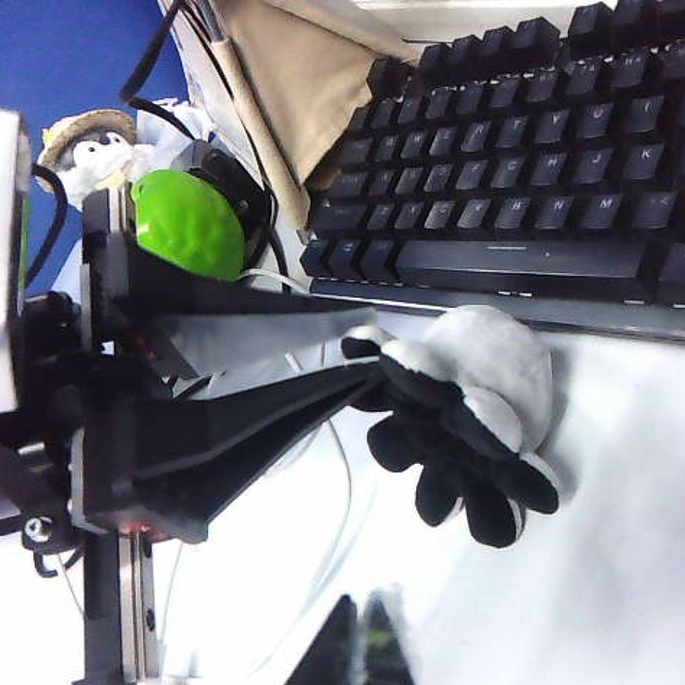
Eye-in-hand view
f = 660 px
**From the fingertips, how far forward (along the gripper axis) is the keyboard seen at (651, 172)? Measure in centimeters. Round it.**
16 centimeters

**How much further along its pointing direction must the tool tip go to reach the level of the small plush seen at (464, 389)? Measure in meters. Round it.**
0.11 meters

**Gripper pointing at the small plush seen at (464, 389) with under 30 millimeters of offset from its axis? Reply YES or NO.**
NO

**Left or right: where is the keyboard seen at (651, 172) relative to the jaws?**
Right

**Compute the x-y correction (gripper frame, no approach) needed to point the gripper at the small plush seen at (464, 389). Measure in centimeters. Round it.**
Right: 2 centimeters / down: 4 centimeters

